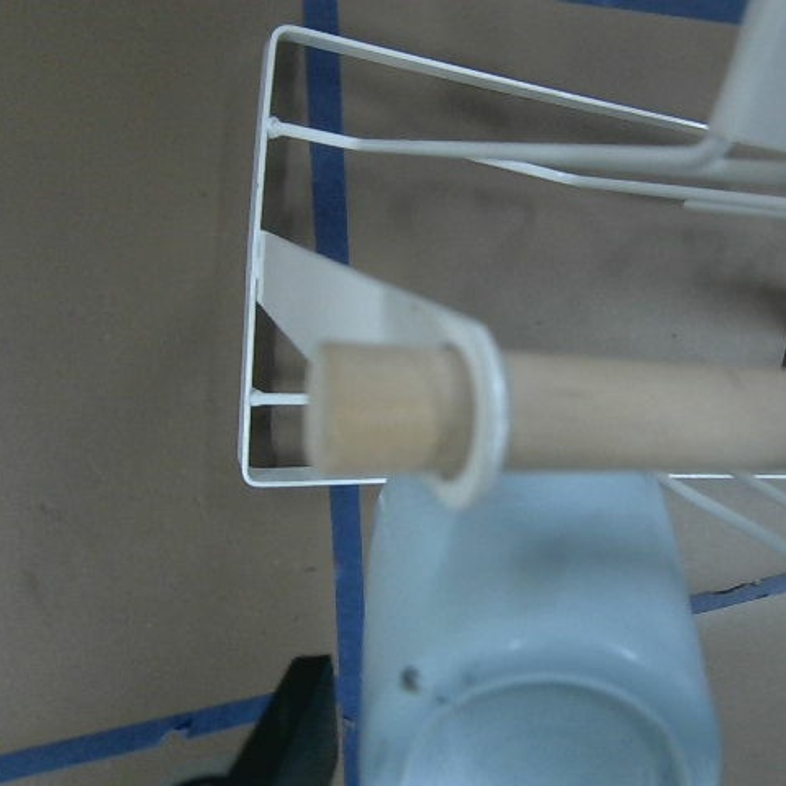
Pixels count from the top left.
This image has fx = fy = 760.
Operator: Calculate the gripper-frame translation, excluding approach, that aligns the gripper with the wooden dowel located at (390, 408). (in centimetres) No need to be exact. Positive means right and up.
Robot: -2, 7
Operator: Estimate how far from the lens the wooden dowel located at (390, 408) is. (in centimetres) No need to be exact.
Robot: 7
